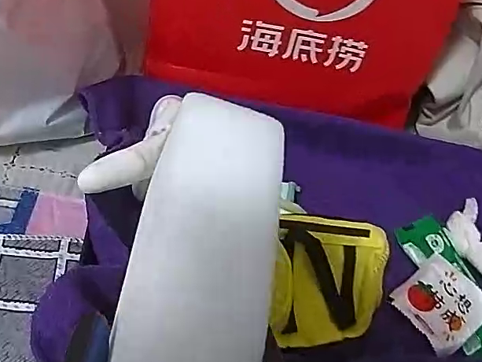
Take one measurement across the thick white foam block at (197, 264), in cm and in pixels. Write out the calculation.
True size ≈ 3.2 cm
Endpoints: (131, 252), (272, 279)
Apparent size = √((272 − 131)² + (279 − 252)²) = 144 px
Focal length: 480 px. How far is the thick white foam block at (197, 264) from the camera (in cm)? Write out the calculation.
Depth = focal length × true size / apparent size = 480 × 3.2 / 144 = 10.7 cm
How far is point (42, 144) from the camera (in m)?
0.359
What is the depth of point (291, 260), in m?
0.261
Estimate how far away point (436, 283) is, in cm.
30.2
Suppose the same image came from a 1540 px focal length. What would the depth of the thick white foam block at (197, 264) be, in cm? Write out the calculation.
Depth = focal length × true size / apparent size = 1540 × 3.2 / 144 = 34.2 cm
